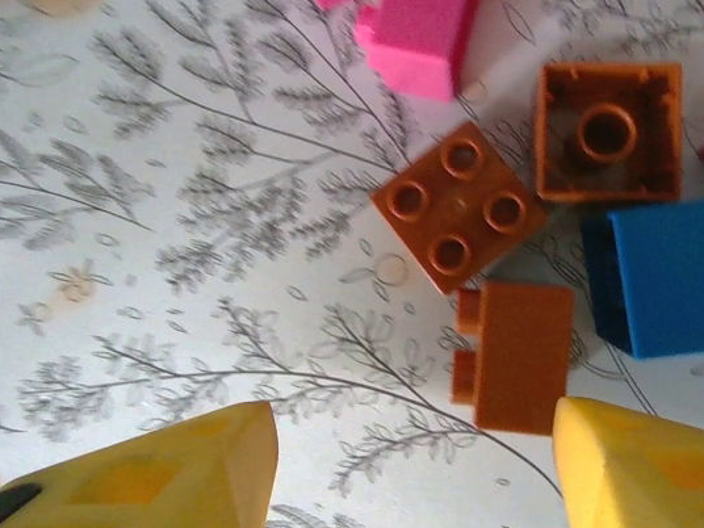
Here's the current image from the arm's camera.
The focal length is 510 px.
If I flick the orange brick at pixel [608, 118] sideways toward whichever left-or-right border of the image is farthest, does it go left or right? left
If this photo were flipped vertically, top to bottom, would the orange brick at pixel [608, 118] be on the right or left side of the orange-brown brick at pixel [460, 208]? right
For a person standing where the camera is and facing the same way, which hand, right or left, is nearer to the orange-brown brick at pixel [460, 208]? right
Suppose you stand behind the camera facing the same way. Which shoulder, right or left, is the dark blue lego at pixel [702, 276] closer to? right
